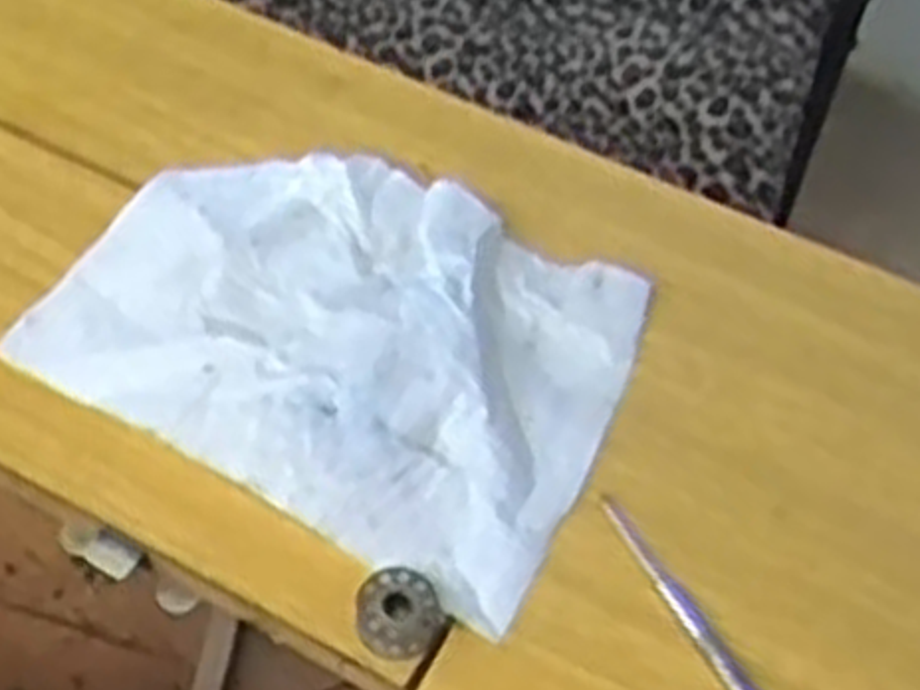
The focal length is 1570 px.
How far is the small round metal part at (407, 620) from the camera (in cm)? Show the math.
Endpoints: (401, 566), (401, 661)
Physical span ≈ 2.4 cm
Apparent span = 661 - 566 = 95 px
Depth = focal length * physical span / apparent span = 1570 * 2.4 / 95 = 39.7 cm
